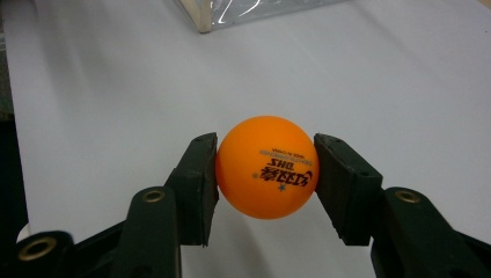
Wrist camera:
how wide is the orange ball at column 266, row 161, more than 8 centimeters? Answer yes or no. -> No.
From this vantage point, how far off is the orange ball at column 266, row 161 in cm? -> 6.7
